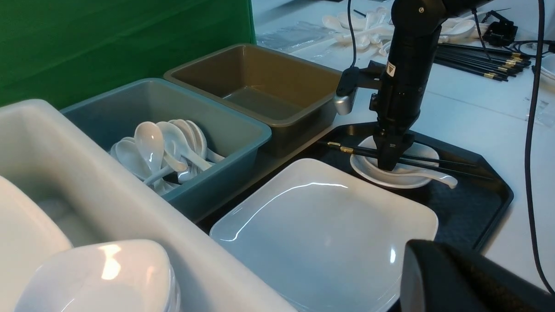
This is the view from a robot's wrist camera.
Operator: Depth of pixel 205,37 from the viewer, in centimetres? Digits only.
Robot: 87.5
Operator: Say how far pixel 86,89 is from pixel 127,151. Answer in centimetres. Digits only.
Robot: 16.2
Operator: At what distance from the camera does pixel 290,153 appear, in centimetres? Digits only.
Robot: 71.2
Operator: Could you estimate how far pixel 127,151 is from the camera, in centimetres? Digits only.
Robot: 63.3
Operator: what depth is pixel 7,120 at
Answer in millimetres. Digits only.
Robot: 556
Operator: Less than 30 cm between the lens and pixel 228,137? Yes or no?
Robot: no
